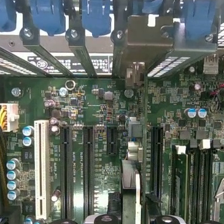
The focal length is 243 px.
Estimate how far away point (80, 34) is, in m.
0.106
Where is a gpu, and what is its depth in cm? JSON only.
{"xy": [133, 221], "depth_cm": 13.9}
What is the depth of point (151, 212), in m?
0.130
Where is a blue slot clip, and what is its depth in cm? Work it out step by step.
Location: (90, 11)
Opposite edges: (82, 16), (109, 16)
Size in pixels = 109 − 82 = 27 px
Actual size ≈ 1.1 cm
Depth = focal length × actual size / size in pixels = 243 × 1.1 / 27 = 9.9 cm
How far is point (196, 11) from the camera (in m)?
0.094
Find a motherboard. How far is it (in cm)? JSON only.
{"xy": [201, 116], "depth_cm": 22.1}
